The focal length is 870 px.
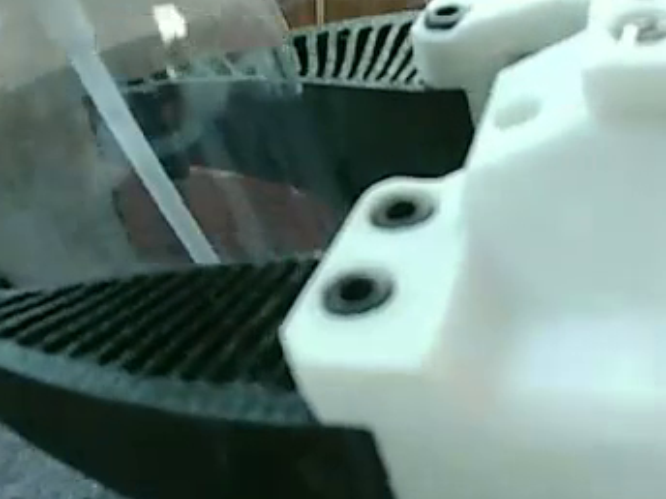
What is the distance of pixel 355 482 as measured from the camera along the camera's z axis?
8.3cm

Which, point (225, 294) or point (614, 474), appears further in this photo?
point (225, 294)

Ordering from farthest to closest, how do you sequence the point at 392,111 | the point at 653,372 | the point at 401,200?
the point at 392,111
the point at 401,200
the point at 653,372

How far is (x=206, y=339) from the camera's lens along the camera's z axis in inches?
3.67

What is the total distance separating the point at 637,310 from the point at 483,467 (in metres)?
0.02

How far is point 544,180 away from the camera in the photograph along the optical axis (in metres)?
0.08

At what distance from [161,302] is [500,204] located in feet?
0.13

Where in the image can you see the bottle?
(68,111)

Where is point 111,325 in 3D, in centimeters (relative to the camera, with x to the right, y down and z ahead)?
(-2.4, 0.8, 9.8)

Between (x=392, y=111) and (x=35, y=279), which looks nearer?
(x=35, y=279)

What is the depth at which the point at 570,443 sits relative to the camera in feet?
0.25

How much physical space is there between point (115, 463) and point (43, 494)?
0.18 m

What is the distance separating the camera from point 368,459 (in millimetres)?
81

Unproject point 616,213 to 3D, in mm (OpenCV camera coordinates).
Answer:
(26, -3, 78)

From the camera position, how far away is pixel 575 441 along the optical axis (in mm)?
76

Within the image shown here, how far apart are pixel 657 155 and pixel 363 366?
0.106 feet

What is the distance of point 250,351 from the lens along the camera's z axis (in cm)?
9.0

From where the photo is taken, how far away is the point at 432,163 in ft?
0.44
